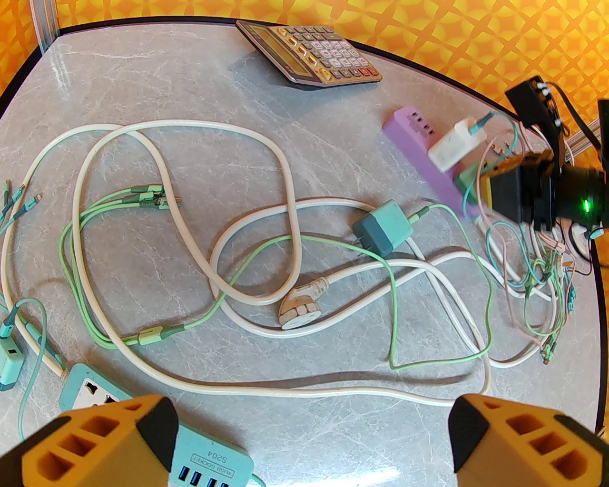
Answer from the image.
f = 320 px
Toward the teal socket strip at [198, 446]: does the teal adapter at [383, 233] go closer to the camera or farther from the camera? Answer in JSON. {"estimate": "closer"}
In the frame, is the teal socket strip at [198, 446] to the right or to the left of the green plug at [467, 177]? Answer in JSON. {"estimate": "left"}
Determine whether the white charger at [456, 145] lies to the right or left of the gripper in image coordinates. Answer in JSON. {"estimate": "right"}
From the camera's point of view, does the teal socket strip at [198, 446] need to move closer or farther to get to the purple socket strip at [418, 143]? Answer in JSON. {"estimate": "farther"}
